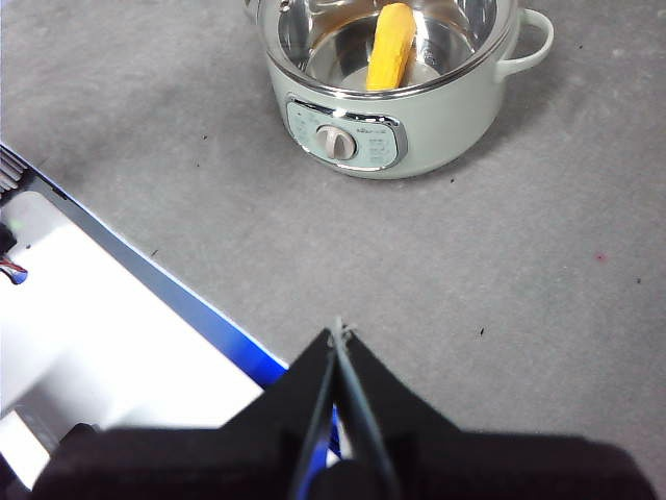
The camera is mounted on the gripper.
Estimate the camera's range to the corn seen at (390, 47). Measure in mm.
It's 474 millimeters away.
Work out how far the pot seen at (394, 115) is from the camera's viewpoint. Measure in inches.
About 15.8 inches.
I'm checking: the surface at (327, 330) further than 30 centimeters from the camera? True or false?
false
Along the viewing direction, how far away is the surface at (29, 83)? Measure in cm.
It's roughly 65.5 centimeters from the lens.
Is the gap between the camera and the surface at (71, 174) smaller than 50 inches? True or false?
true
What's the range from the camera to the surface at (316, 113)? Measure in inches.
16.5 inches.
